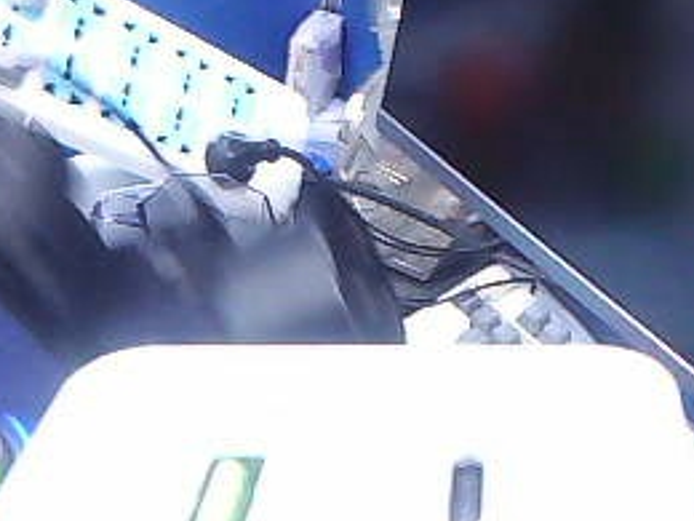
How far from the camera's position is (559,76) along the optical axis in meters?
0.586

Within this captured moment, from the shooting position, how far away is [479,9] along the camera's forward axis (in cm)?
61.2

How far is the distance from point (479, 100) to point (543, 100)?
0.049m

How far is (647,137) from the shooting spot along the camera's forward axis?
55.6 cm

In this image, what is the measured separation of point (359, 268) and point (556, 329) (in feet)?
1.533

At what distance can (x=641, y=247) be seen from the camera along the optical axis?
1.932 feet

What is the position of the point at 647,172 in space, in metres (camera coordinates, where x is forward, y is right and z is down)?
(0.565, 0.143, -0.042)

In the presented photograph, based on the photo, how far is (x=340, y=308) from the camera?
326 millimetres

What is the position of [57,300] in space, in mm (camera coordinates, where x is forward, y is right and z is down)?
(322, -73, 10)

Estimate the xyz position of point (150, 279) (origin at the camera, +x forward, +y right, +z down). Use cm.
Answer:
(33.6, -5.2, 0.5)

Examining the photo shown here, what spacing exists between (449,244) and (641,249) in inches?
9.61

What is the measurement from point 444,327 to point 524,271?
81mm

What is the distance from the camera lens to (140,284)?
1.100 ft

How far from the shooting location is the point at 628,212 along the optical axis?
58.6cm

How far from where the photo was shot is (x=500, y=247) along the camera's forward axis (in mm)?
830

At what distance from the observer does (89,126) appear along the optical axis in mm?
766

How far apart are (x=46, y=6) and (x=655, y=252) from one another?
399mm
